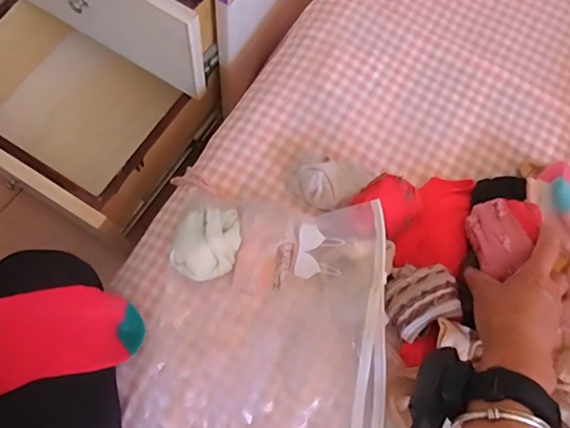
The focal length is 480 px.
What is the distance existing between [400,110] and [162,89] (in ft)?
1.418

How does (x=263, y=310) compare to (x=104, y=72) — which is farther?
(x=104, y=72)

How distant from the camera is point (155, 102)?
2.711 ft

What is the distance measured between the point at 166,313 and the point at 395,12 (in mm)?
484

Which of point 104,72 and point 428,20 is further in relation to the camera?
point 104,72

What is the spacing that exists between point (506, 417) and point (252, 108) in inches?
16.79

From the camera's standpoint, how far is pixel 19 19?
2.414 ft

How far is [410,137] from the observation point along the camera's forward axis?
1.928 feet

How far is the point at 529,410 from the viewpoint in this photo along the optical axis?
1.083 feet

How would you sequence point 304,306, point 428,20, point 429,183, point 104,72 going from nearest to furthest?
point 304,306 < point 429,183 < point 428,20 < point 104,72

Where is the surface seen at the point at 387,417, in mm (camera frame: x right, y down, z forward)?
(99, 197, 462)

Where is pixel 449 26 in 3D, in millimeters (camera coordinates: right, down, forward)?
(223, -253, 647)

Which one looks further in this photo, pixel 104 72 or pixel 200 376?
pixel 104 72

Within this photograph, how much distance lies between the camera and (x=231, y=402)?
0.481 m

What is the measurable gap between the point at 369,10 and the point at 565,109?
283mm

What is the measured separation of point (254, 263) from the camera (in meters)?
0.501

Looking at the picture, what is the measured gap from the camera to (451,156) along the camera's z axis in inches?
22.88

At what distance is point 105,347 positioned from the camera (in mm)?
440

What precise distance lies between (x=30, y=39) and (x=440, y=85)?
636 mm

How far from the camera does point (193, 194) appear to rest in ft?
1.807

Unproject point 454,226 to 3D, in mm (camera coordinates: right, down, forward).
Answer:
(187, 14, 526)

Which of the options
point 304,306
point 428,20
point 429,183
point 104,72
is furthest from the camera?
point 104,72

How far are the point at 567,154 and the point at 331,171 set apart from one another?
305 mm
